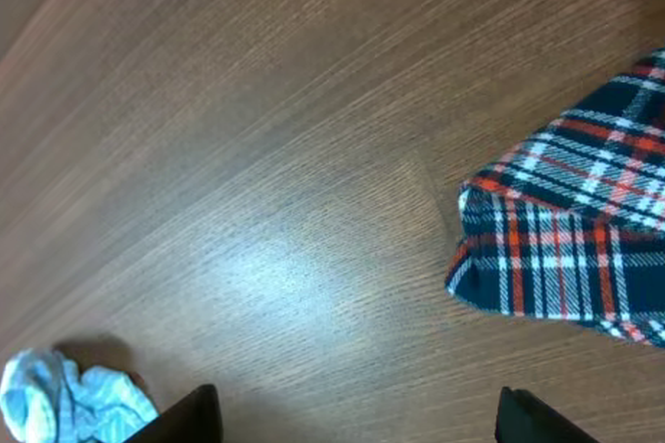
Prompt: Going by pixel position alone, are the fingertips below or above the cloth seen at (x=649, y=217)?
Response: below

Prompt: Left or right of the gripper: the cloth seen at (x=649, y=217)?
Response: right

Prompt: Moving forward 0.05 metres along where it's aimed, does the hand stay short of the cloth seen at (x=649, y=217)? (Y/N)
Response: Y

